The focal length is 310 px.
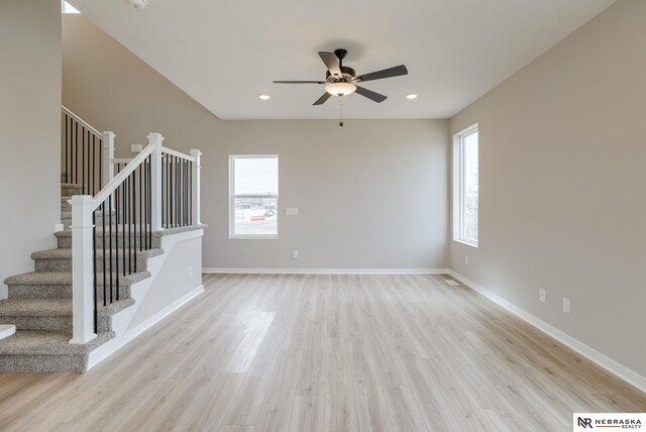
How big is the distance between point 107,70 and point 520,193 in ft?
22.9

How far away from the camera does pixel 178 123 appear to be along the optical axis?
572cm

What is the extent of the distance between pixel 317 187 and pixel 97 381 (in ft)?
13.7

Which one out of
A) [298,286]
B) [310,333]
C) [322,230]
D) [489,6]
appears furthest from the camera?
[322,230]

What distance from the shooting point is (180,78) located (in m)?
3.75

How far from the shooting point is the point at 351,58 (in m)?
3.30

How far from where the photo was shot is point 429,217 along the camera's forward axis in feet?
18.6

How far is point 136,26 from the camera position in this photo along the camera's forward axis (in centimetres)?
268

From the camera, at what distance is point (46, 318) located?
2514 mm

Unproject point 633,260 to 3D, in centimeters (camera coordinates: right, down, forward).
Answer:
(221, 32, 222)

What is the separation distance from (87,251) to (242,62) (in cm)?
236

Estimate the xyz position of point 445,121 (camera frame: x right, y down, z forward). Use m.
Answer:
(2.22, -1.71, 5.65)

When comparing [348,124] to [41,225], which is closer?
[41,225]

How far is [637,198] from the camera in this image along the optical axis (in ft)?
7.18

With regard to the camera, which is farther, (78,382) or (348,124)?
(348,124)

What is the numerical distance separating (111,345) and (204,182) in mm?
3629

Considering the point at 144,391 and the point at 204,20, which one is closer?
the point at 144,391

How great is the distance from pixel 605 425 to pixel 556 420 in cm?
25

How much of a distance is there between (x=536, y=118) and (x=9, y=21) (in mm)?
5134

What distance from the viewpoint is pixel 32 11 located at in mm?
2992

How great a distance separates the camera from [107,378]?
2.21 m

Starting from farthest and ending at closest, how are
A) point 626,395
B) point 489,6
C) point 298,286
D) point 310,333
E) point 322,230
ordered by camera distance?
point 322,230, point 298,286, point 310,333, point 489,6, point 626,395

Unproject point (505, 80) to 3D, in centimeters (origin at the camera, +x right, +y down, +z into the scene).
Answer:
(223, -166, 383)
